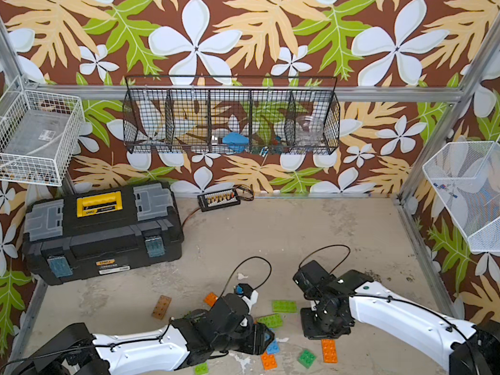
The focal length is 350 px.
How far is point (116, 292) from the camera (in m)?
0.997
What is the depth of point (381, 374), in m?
0.855
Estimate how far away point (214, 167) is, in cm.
118.2
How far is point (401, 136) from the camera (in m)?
1.086
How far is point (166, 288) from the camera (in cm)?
100.7
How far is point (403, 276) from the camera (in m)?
1.033
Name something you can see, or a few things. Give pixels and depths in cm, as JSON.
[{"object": "aluminium frame post", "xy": [453, 119], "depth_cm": 100.3}, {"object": "black power strip", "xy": [229, 198], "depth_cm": 120.7}, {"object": "coiled dark cable", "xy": [234, 187], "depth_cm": 123.8}, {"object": "dark green square lego brick", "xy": [306, 358], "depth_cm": 86.3}, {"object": "black toolbox yellow handle", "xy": [80, 235], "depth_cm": 90.4}, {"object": "black wire basket", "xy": [197, 114], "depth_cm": 100.8}]
